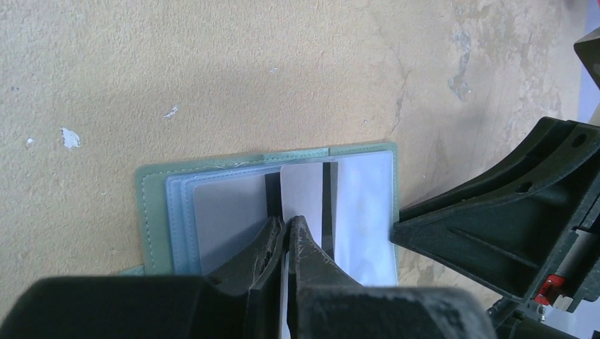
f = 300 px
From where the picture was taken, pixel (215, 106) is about 139 millimeters away.
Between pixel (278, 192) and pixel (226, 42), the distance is 77 millimeters.
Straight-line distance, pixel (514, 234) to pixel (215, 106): 178 millimeters.
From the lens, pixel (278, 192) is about 162 millimeters away.
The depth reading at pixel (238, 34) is 142 millimeters.
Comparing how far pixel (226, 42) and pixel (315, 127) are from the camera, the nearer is pixel (226, 42).
